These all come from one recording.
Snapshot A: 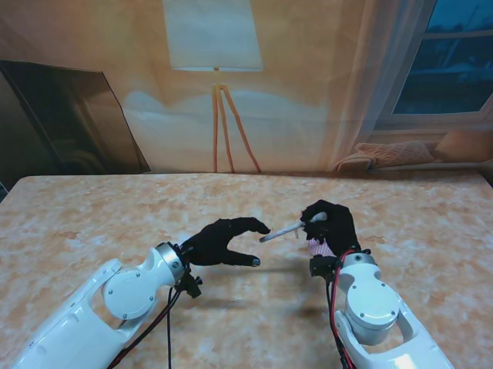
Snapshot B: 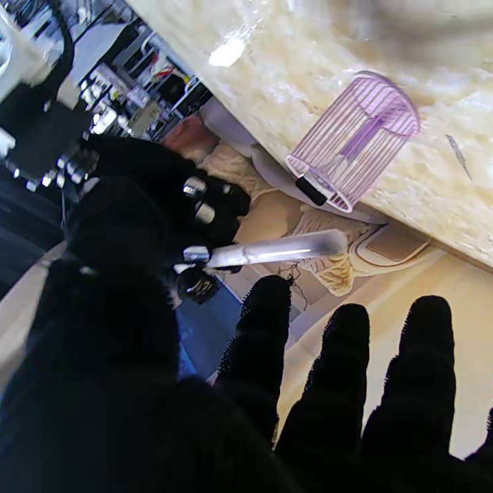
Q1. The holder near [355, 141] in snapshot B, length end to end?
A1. I'd say 118 mm.

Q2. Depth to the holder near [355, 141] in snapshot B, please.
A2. Maybe 344 mm.

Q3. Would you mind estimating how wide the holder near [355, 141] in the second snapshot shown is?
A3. Close to 78 mm.

